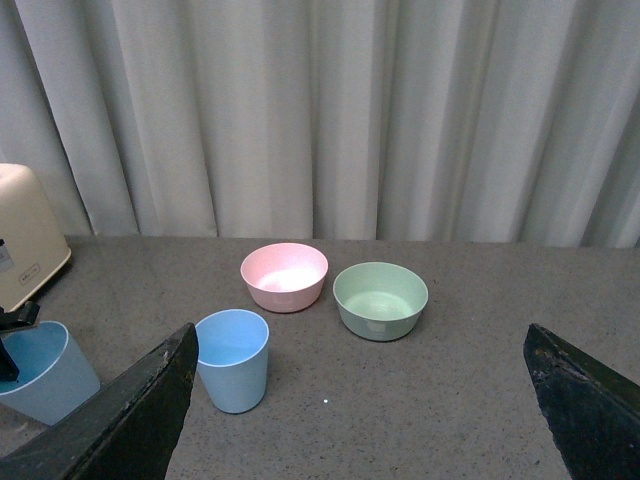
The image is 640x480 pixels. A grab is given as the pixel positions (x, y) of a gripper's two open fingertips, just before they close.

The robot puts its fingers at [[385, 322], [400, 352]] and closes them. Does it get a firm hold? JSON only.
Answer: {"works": true}

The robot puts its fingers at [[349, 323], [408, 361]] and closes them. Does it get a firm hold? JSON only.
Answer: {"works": false, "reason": "finger_hits_object"}

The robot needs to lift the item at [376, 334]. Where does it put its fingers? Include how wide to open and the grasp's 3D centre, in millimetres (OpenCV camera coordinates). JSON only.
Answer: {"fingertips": [[332, 314], [389, 348]], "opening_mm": 88, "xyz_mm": [47, 104, 484]}

